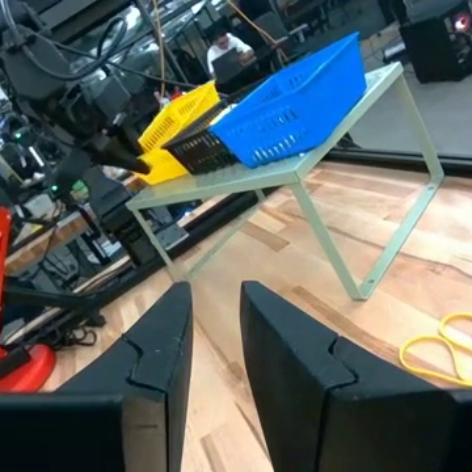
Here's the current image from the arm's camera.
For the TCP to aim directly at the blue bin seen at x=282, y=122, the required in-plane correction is 7.6 centimeters right and 1.6 centimeters up.
